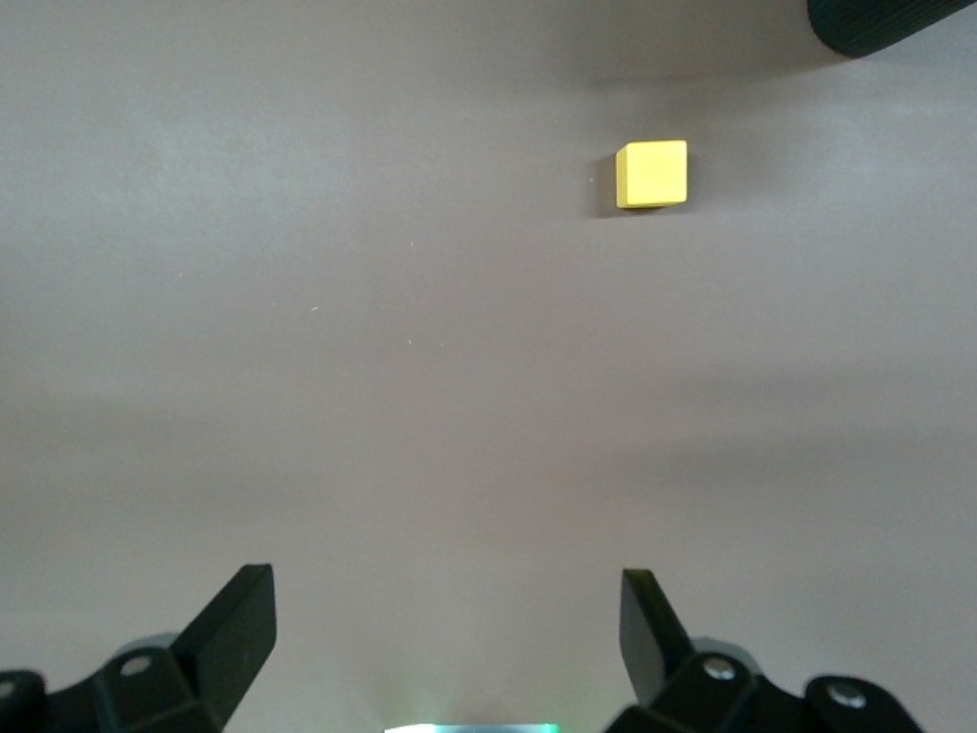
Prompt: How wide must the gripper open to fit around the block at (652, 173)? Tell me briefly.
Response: The width of the block at (652, 173) is 5.9 centimetres.

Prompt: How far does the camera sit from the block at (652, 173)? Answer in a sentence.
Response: From the look of it, the block at (652, 173) is 48.6 centimetres from the camera.

